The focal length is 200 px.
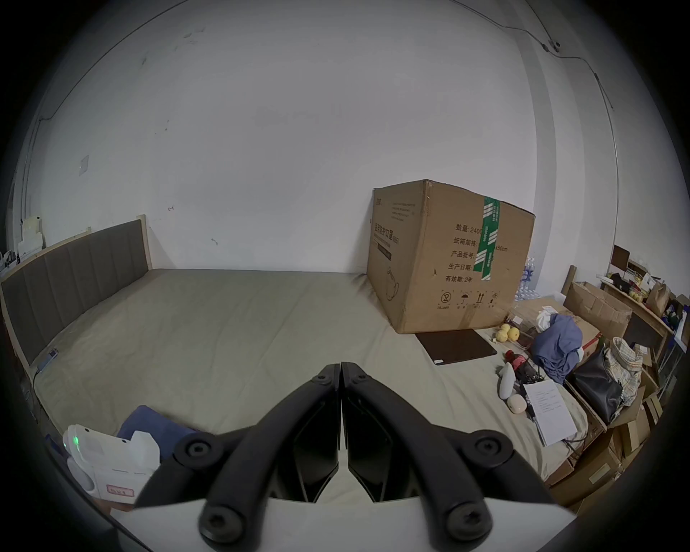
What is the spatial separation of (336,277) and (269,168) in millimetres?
703

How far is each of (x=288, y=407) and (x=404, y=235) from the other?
0.653 metres

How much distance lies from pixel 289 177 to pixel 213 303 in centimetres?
73.4

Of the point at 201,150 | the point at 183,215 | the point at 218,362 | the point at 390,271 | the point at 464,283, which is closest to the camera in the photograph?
the point at 218,362

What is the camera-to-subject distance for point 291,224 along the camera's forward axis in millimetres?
1077

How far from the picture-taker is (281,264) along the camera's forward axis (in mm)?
1148

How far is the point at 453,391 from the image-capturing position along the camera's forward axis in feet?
1.381

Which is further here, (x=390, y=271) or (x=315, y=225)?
(x=315, y=225)

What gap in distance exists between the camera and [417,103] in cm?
87.0

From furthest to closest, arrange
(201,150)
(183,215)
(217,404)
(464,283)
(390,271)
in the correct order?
(183,215) > (201,150) > (390,271) > (464,283) > (217,404)

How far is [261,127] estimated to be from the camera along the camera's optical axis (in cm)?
85.5

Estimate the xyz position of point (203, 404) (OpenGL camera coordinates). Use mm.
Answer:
(-312, -281, -318)

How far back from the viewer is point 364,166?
1006 millimetres

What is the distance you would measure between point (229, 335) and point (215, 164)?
957 mm

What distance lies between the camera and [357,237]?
1148 mm

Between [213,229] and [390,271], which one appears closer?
[390,271]

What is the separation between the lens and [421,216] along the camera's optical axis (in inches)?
21.11

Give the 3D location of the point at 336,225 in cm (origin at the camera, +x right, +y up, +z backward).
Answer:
(-4.6, 28.2, -111.1)

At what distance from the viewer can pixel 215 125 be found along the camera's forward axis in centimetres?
79.9

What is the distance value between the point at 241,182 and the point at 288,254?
0.495 m

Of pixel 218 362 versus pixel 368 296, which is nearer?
pixel 218 362

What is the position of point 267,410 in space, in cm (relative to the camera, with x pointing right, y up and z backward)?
(-16.3, -28.1, -35.1)

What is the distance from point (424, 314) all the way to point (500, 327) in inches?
16.76
